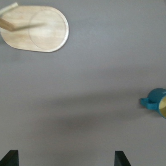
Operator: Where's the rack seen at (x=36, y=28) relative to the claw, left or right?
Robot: left
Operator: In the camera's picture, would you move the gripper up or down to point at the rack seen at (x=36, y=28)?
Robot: up
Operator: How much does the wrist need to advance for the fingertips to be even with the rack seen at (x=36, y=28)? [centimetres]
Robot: 36.3 cm
